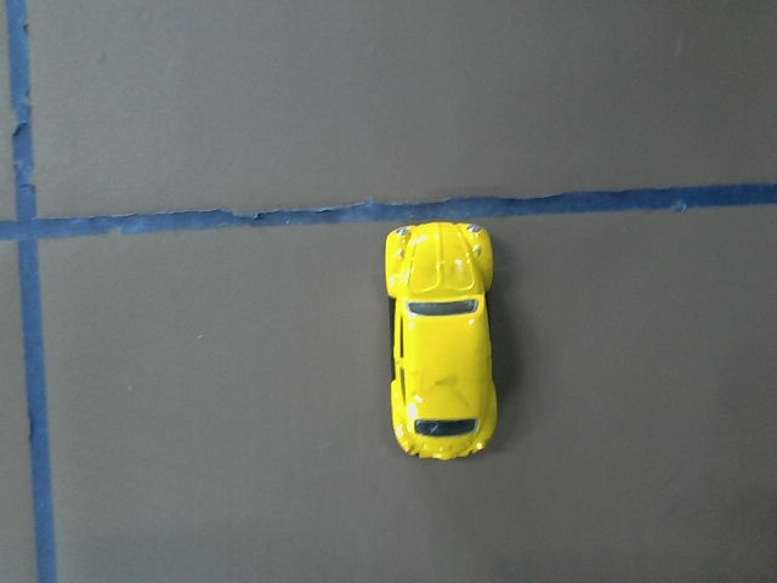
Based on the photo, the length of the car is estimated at 10.5 centimetres.
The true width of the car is 4.3 centimetres.
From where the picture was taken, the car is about 24.2 centimetres away.
